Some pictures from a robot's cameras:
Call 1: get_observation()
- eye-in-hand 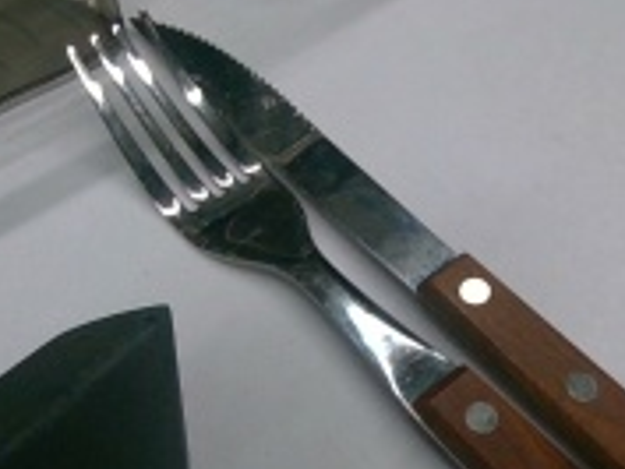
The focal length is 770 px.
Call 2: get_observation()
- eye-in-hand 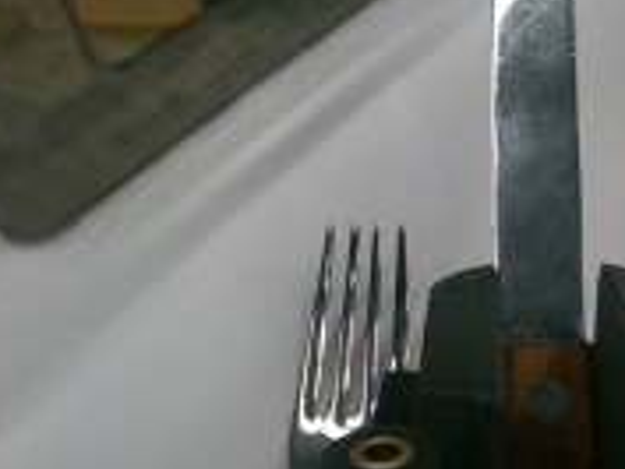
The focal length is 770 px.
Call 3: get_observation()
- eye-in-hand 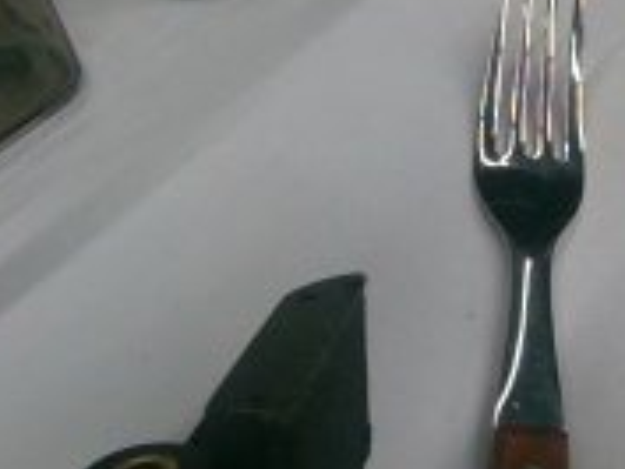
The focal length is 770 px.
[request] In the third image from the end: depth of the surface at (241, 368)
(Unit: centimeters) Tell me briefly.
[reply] Roughly 14.6 centimetres.
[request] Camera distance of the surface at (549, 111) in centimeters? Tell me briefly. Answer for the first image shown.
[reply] That's 18.9 centimetres.
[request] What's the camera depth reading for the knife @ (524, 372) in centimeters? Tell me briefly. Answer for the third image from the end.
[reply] Maybe 13.3 centimetres.
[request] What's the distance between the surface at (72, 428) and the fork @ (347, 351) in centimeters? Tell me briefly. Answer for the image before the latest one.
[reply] About 6.0 centimetres apart.
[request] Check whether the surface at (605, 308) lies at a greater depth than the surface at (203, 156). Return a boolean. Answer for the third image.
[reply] false
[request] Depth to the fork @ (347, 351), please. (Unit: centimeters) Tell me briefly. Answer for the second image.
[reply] Maybe 17.5 centimetres.
